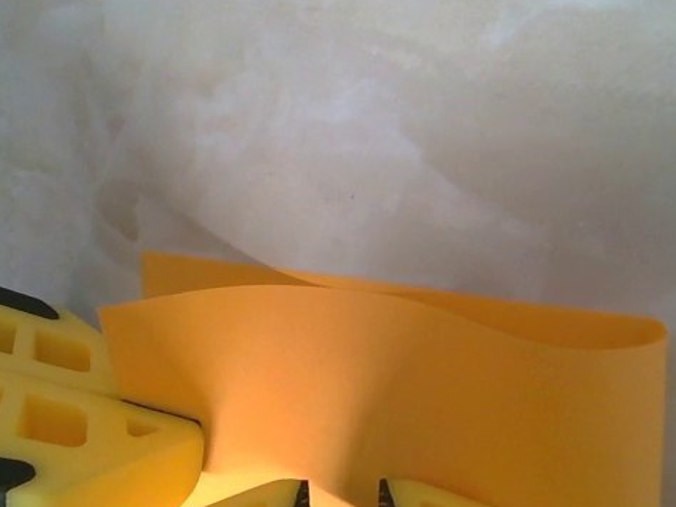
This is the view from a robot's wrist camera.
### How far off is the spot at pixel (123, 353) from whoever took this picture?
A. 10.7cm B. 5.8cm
A

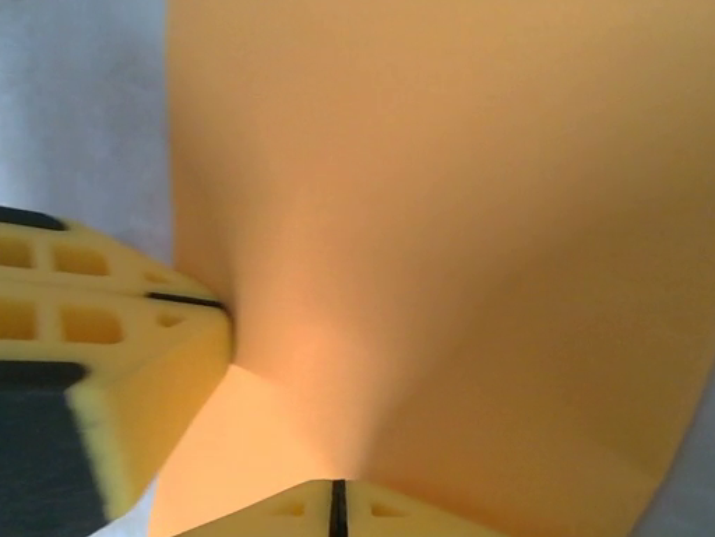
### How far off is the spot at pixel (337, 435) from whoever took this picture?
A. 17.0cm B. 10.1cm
B

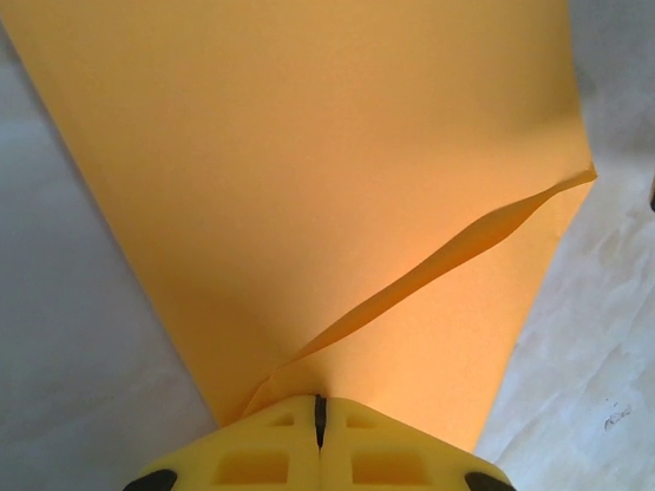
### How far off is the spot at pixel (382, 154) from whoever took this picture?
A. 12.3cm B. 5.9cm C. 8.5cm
C

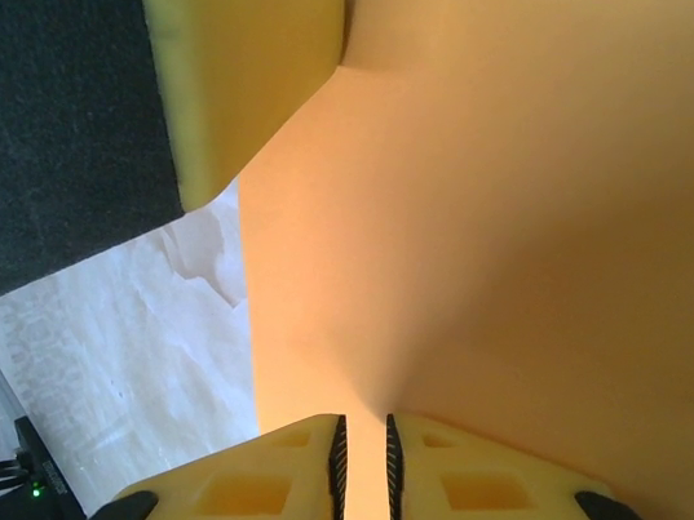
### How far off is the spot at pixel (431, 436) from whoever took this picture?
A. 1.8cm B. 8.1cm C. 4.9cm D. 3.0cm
B

